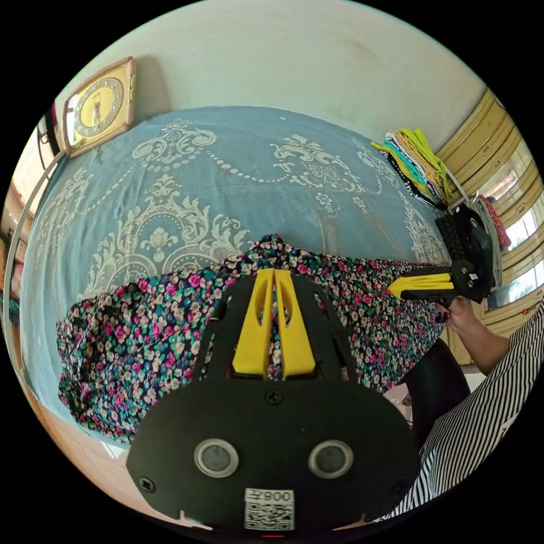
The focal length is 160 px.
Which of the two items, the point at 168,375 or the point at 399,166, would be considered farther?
the point at 399,166

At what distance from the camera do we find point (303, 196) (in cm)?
45.2

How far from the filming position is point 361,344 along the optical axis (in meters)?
0.317

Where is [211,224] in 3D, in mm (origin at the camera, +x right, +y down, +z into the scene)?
(-151, -128, 356)

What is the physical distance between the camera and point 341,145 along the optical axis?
2.165 ft

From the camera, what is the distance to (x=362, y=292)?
362mm

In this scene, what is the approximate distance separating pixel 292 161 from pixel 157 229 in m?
0.504

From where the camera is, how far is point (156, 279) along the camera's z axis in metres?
0.263

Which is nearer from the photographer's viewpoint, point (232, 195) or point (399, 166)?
point (232, 195)

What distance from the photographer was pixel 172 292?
0.858 feet

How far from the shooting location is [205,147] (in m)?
0.429

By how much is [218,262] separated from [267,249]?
110 mm

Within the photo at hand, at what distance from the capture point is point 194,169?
1.283ft

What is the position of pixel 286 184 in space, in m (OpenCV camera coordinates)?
(0.038, -0.290, 0.451)

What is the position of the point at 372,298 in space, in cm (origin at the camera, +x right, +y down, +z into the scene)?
(25.2, 5.5, 36.3)

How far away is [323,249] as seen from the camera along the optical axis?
0.406 m

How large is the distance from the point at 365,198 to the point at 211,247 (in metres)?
0.600

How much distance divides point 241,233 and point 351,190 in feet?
1.563

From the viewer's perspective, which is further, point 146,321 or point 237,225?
point 237,225

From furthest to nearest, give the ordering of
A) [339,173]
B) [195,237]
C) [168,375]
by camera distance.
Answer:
1. [339,173]
2. [195,237]
3. [168,375]

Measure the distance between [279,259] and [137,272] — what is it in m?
0.320

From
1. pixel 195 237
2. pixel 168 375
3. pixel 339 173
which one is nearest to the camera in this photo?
pixel 168 375

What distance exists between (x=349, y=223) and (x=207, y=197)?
1.422 ft
